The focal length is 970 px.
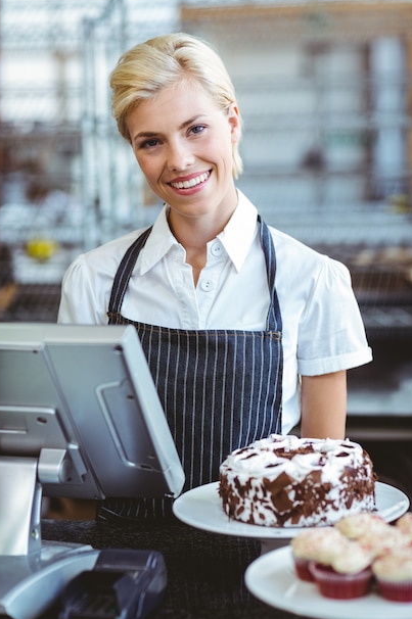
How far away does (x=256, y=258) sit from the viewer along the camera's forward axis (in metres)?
1.80

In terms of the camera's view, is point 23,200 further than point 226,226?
Yes

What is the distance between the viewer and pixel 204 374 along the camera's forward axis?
5.62ft

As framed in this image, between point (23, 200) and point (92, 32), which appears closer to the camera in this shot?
point (92, 32)

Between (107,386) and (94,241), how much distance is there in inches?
80.0

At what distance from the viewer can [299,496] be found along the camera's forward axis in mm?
1342

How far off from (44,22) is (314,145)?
2.32m

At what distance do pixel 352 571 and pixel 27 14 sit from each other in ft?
9.36

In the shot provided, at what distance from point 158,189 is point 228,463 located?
0.55 m

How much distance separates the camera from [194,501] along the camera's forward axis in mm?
1425

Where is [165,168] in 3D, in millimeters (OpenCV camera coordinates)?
(-71, -246, 1689)

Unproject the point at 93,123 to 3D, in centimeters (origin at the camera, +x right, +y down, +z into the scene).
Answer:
(-36, -60, 313)

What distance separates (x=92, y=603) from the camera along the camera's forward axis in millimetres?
1164

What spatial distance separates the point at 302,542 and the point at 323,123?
2387 millimetres

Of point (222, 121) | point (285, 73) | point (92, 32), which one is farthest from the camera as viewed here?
point (285, 73)

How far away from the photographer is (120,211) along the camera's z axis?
3372 mm

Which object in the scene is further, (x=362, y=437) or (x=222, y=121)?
(x=362, y=437)

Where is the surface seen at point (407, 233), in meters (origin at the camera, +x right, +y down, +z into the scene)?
(0.75, -0.28, 3.60)

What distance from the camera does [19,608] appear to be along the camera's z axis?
3.91 ft

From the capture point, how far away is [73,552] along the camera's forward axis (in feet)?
4.42

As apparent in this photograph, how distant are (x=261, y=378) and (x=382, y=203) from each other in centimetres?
239

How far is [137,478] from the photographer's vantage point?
1.30m

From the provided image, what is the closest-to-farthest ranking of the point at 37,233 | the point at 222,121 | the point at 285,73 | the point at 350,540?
1. the point at 350,540
2. the point at 222,121
3. the point at 37,233
4. the point at 285,73
